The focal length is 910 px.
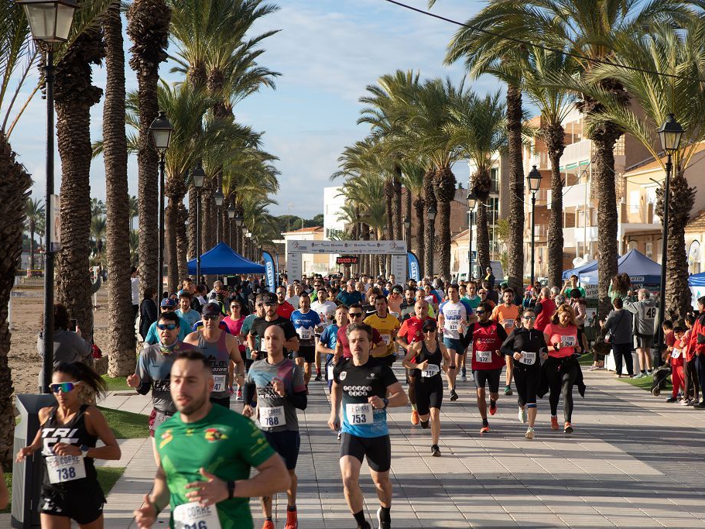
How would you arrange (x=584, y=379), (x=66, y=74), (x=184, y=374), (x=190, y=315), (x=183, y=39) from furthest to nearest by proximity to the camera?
(x=183, y=39), (x=584, y=379), (x=66, y=74), (x=190, y=315), (x=184, y=374)

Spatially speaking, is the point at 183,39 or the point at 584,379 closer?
the point at 584,379

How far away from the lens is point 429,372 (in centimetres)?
1137

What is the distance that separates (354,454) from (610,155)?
58.2ft

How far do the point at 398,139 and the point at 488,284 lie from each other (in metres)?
24.9

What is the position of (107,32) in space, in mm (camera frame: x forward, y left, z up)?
(19311, 5157, 4881)

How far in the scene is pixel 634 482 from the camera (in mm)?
9769

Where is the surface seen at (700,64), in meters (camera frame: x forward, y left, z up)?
(20.17, -7.73, 4.43)

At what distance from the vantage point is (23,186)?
9773 millimetres

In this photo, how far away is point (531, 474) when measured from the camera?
10.0 m

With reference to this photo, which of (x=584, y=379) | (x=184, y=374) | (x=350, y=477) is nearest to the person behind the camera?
(x=184, y=374)

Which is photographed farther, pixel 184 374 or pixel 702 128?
pixel 702 128

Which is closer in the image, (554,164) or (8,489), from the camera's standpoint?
(8,489)

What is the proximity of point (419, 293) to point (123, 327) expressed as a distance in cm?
656

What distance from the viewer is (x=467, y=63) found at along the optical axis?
3075 centimetres

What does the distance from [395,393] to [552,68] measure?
83.3ft

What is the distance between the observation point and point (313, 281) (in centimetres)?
3822

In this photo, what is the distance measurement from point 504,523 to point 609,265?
16.9 metres

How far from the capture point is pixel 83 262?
52.5 ft

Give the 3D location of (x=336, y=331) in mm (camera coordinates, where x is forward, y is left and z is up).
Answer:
(14280, 253, -1052)

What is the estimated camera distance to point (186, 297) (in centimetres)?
1285

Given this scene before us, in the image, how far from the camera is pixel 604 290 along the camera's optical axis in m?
24.1

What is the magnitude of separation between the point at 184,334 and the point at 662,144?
10.4 meters
